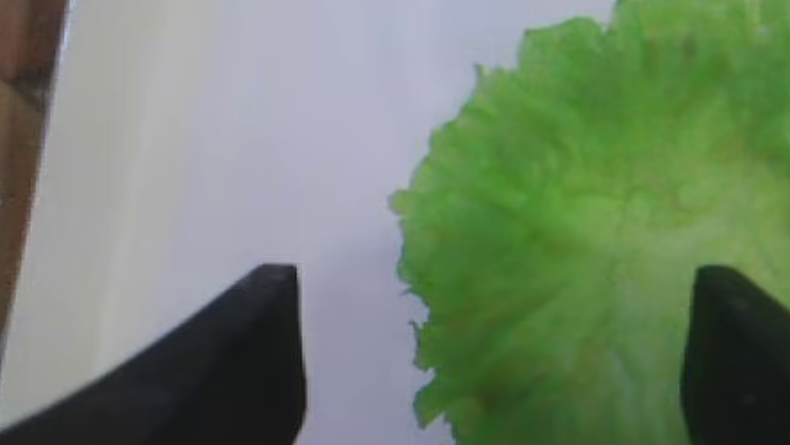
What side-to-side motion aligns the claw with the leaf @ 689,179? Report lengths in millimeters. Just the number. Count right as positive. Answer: 36
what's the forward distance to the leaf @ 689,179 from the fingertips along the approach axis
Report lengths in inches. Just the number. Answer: 1.7
